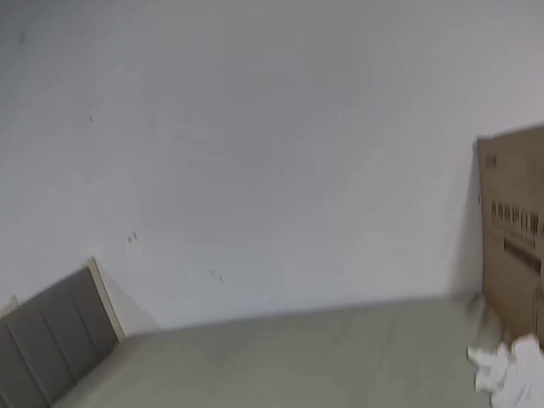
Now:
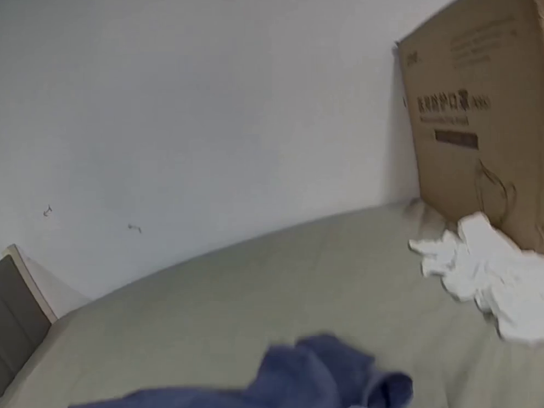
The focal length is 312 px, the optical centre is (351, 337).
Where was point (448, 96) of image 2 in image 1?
[520, 214]
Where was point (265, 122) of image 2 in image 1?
[349, 203]
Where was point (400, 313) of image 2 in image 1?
out of view
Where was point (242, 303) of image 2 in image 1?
[313, 383]
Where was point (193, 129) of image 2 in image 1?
[281, 198]
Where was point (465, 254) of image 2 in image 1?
[514, 376]
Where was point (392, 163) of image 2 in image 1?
[460, 257]
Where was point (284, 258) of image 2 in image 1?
[353, 341]
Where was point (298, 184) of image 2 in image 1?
[372, 266]
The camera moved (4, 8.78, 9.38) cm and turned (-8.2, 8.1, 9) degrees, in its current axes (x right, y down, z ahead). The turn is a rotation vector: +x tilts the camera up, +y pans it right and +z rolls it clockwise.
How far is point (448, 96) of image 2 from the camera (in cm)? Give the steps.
In image 1: (520, 214)
Lens distortion: too large to triangulate
Estimated depth ≈ 49.6 cm
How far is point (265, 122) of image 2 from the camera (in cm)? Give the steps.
In image 1: (349, 203)
Lens distortion: too large to triangulate
Estimated depth ≈ 71.9 cm
